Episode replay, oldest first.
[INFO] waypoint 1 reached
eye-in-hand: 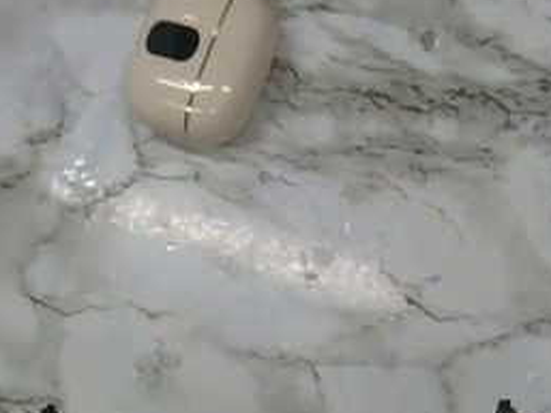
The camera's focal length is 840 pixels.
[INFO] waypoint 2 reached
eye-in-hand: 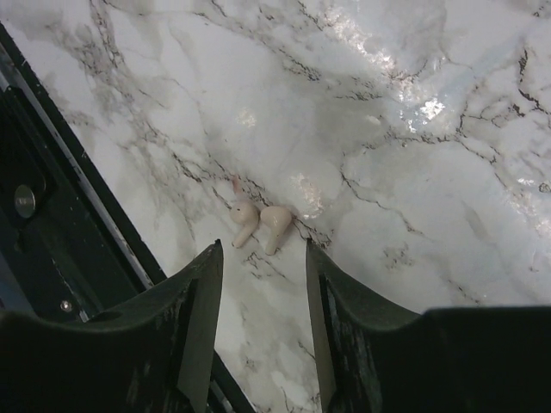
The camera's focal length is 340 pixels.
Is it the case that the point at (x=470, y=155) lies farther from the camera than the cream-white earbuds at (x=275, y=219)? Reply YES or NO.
NO
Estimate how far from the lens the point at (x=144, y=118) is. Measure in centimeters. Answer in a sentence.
I'd say 24.4 cm.
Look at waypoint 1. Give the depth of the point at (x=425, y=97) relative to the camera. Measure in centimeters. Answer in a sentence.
I'd say 28.3 cm.
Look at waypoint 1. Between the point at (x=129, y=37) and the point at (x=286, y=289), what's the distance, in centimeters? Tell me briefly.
11.0 cm
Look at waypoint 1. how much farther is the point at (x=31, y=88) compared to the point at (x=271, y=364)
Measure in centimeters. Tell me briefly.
Roughly 4.6 cm.
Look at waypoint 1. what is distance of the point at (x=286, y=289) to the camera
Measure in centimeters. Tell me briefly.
Looks like 27.7 cm.
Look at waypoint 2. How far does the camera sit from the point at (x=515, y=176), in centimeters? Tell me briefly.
15.5 cm from the camera.
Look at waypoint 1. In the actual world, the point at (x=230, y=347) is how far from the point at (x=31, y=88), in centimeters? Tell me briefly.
Straight line: 12.3 cm.
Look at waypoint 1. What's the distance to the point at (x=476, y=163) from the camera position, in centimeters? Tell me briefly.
Looks like 27.3 cm.
